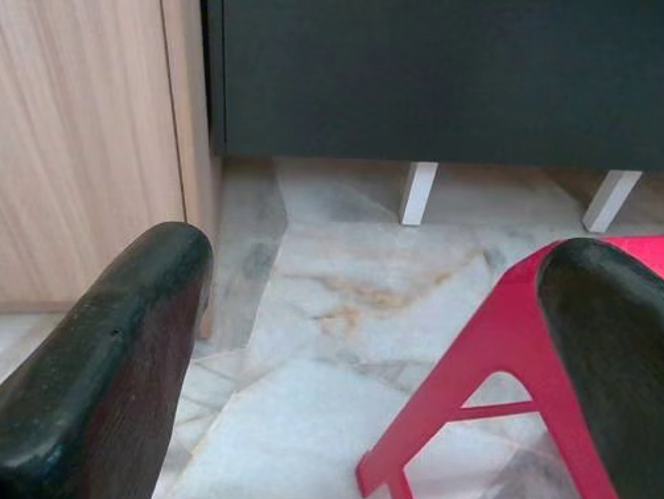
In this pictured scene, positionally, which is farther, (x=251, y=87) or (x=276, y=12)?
(x=251, y=87)

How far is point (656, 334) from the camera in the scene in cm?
7.1

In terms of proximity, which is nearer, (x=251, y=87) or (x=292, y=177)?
(x=251, y=87)

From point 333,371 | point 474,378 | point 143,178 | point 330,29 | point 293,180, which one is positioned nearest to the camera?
point 474,378

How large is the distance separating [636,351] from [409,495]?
538 mm

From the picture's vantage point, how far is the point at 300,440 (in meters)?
0.722

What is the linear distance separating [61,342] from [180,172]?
551 millimetres

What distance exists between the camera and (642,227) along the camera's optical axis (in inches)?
44.97

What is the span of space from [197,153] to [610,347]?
0.576 m

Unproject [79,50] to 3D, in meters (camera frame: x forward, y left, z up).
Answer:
(0.479, 0.226, 0.178)

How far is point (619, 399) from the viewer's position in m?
0.079

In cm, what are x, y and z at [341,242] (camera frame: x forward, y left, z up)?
(100.1, -1.7, 1.3)

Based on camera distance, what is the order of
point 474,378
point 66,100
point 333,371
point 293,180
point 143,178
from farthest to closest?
1. point 293,180
2. point 333,371
3. point 143,178
4. point 66,100
5. point 474,378

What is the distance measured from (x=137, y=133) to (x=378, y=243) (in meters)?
0.553

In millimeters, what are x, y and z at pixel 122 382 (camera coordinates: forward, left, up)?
(65, 25, -16)

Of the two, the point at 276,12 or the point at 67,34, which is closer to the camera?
the point at 67,34

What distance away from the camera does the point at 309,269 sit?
3.090 ft

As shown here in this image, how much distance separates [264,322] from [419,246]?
1.119 feet

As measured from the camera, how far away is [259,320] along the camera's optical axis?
2.800 feet

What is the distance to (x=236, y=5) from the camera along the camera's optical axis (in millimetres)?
629

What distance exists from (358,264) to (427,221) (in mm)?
197

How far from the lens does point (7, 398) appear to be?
62 millimetres

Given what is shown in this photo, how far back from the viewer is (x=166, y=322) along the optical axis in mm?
79
